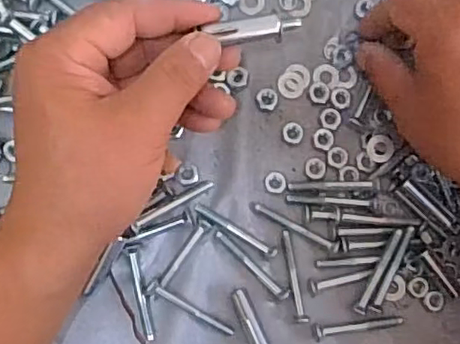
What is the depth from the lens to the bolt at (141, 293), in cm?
33.8
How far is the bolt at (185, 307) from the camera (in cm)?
34.1
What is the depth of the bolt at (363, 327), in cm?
35.8
